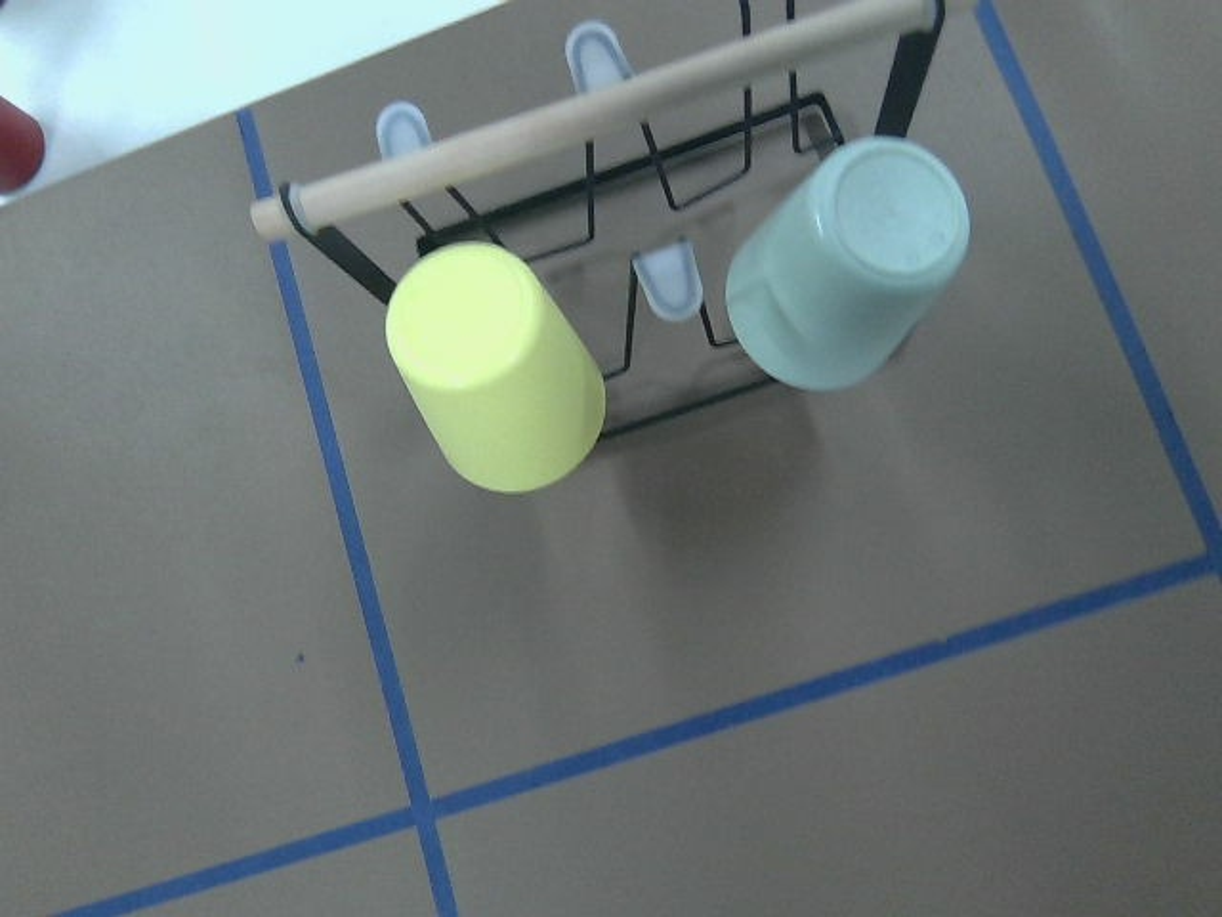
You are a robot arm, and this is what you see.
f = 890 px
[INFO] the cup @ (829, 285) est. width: 6.0 centimetres.
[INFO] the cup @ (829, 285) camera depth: 28.7 centimetres.
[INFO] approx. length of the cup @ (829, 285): 8.9 centimetres.
